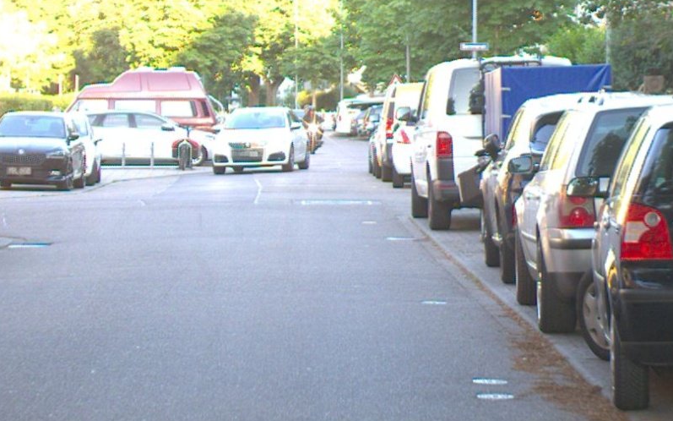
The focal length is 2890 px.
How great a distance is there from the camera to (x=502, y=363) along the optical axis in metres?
16.7

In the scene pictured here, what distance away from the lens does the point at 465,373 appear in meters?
16.1

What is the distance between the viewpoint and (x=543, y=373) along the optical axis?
16.2m

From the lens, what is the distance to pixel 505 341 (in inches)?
719

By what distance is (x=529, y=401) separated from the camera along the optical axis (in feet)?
48.1

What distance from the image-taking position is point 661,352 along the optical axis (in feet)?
44.0
